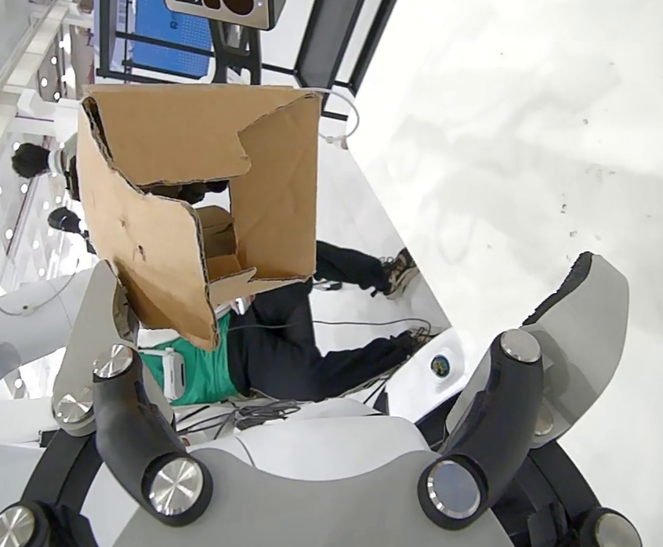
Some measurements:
What's the range from the camera to the point at (362, 453)? Tell me briefly.
39.8 cm.
What distance separates the point at (341, 375) from the point at (241, 476)? Tell me briefly.
Roughly 111.8 cm in a straight line.
Can you tell if the point at (341, 375) is closer to the camera than the point at (150, 21)?
yes
please estimate depth for the point at (455, 132)
Tell me briefly.
I'd estimate 38.5 cm.
Please estimate how far the point at (150, 21) lies from the point at (484, 1). Tell me briefly.
Roughly 413.7 cm.
How far away from the viewer does the point at (537, 182) sit? Tell me briefly.
Approximately 30.9 cm.
